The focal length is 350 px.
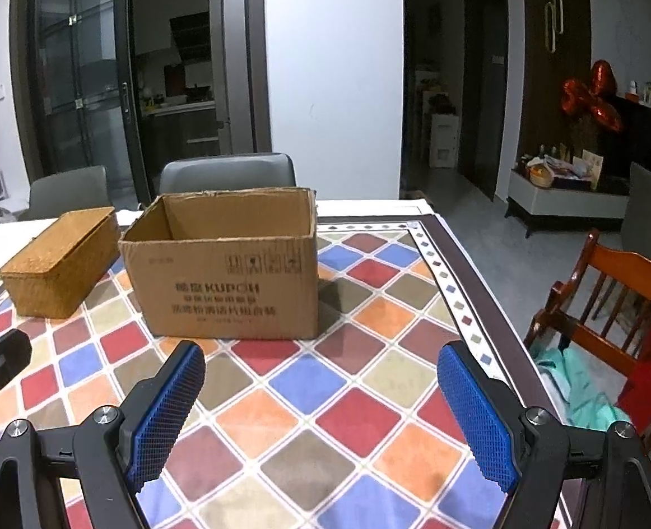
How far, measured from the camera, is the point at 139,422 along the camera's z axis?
7.0cm

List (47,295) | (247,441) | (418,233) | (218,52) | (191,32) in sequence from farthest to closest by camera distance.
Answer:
(191,32)
(218,52)
(418,233)
(47,295)
(247,441)

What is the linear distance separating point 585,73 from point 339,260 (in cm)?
269.2

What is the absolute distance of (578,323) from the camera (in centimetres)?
54.5

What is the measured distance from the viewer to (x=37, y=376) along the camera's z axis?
0.34m

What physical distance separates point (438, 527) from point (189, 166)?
899 millimetres

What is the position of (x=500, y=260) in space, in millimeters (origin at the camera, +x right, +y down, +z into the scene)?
(1056, -12, 1901)

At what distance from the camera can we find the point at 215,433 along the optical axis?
311 millimetres

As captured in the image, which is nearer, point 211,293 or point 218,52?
point 211,293

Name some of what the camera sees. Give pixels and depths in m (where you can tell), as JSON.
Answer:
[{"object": "wooden chair", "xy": [619, 310]}, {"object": "woven wicker box", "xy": [61, 259], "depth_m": 0.435}, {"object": "open cardboard box", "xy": [232, 273], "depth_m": 0.367}]

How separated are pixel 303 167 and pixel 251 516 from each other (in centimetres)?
144.8

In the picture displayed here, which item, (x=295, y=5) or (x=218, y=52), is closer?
(x=295, y=5)

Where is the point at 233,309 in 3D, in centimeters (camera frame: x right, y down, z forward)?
(-10.8, 5.3, 39.6)

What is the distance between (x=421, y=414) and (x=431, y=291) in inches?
8.76

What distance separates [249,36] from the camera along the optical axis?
1.20 metres

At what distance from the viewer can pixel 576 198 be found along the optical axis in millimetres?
1937

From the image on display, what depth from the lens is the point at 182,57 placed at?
9.993 feet

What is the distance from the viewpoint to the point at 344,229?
0.69 meters
